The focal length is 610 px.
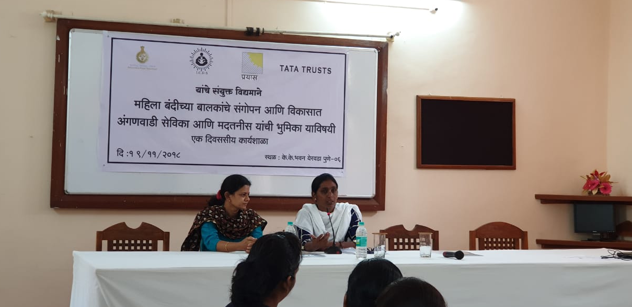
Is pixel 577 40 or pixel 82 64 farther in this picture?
pixel 577 40

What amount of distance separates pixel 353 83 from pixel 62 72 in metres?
2.13

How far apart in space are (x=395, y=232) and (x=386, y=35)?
5.43ft

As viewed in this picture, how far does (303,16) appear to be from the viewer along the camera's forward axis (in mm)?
4757

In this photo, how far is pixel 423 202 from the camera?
492 centimetres

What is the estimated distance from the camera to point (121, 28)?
4412 millimetres

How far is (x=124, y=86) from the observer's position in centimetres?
443

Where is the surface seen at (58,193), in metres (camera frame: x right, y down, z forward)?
(-1.80, 0.28, 4.28)

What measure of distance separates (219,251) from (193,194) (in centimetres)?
117

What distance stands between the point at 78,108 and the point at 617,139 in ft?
14.1

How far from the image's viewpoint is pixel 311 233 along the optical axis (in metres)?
3.84

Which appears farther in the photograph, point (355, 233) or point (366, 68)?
point (366, 68)

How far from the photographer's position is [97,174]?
4.36 m

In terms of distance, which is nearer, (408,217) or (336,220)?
(336,220)

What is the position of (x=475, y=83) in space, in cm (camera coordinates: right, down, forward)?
(132, -58, 505)

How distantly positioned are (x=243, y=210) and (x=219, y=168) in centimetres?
98

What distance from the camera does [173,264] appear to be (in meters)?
2.79

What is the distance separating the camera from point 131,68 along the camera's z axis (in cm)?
444

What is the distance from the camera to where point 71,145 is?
4309mm

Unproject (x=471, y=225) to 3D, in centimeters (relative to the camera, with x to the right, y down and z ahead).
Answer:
(127, 59, 501)

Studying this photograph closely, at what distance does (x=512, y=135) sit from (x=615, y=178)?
0.96 m
